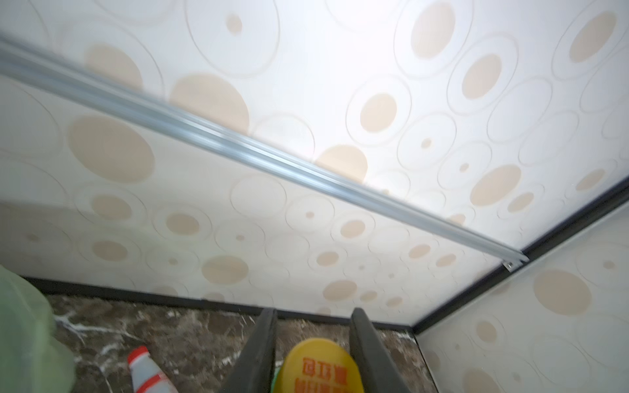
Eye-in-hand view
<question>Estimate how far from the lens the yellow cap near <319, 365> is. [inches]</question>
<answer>3.0 inches</answer>
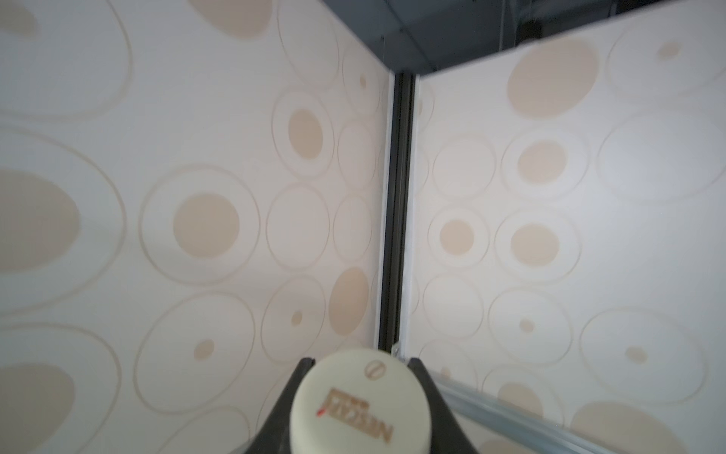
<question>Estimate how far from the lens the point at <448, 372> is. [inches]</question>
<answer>17.6 inches</answer>
